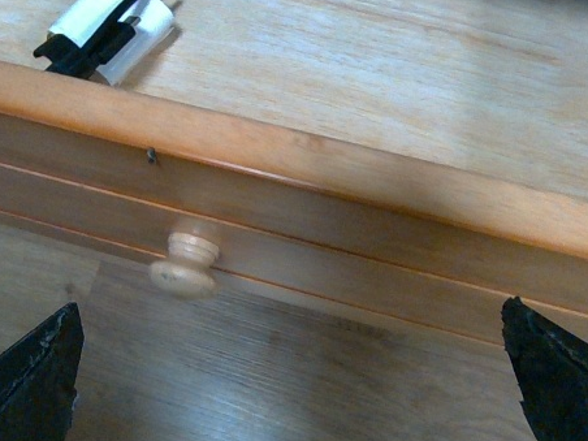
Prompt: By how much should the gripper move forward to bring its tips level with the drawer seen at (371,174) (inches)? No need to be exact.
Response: 1 inch

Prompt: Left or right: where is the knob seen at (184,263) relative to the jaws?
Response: Left

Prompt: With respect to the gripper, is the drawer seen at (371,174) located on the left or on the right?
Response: Right

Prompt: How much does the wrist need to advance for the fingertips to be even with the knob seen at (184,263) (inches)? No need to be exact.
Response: 2 inches

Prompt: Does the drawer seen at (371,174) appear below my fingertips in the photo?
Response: No

